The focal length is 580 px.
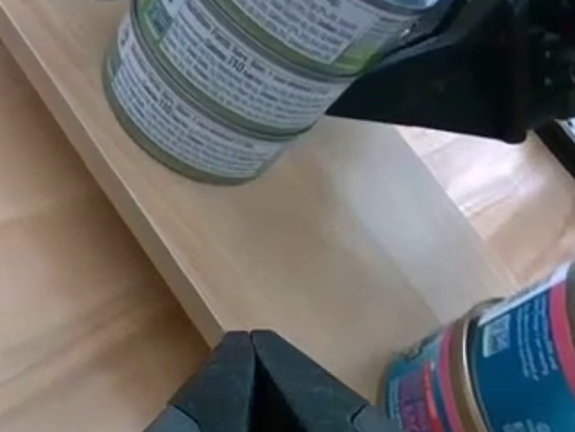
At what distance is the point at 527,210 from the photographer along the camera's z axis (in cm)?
51.7

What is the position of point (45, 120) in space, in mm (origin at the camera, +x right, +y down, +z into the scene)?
(-111, -44, 254)

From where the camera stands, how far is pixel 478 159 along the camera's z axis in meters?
0.514

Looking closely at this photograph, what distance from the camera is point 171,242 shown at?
7.87 inches

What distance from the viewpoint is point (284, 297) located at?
23.0 centimetres

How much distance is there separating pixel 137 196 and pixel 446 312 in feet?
0.565

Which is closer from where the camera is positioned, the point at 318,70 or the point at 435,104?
the point at 318,70

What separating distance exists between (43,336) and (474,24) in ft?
0.648

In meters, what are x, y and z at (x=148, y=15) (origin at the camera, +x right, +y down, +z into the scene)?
(-0.049, -0.070, 0.202)

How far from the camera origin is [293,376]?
8.3 cm

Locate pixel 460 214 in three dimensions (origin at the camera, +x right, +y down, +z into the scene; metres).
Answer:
(0.102, 0.000, 0.365)

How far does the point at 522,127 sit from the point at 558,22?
3.8 centimetres

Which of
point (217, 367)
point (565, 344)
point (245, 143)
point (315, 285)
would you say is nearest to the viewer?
point (217, 367)

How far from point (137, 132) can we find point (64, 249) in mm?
56

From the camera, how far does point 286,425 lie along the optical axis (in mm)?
76

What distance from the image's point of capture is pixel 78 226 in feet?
0.767

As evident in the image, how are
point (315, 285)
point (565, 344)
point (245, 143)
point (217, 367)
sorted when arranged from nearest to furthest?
1. point (217, 367)
2. point (565, 344)
3. point (245, 143)
4. point (315, 285)

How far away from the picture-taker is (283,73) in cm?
19.8

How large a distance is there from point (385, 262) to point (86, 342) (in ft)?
0.490

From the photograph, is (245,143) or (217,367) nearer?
(217,367)

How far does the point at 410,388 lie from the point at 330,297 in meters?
0.049

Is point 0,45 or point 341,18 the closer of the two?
point 341,18

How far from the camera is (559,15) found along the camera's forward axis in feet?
0.741
